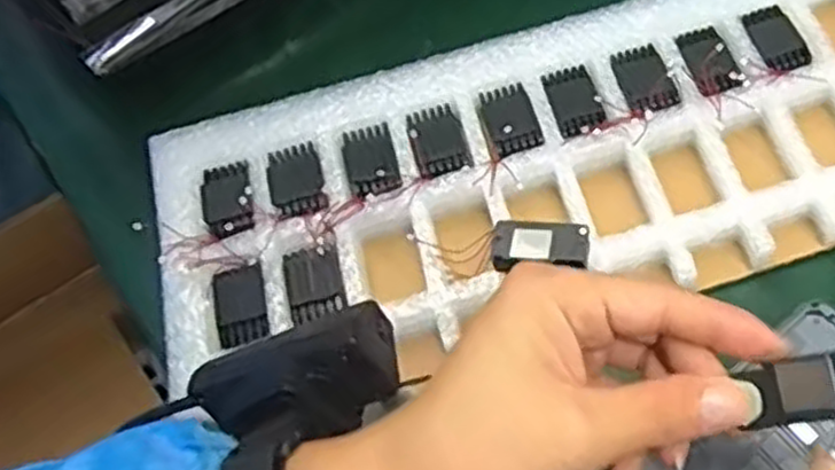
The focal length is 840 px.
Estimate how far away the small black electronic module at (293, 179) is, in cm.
40.1
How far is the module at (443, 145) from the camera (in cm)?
40.5
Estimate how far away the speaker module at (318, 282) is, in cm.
37.2
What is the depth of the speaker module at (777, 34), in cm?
41.4
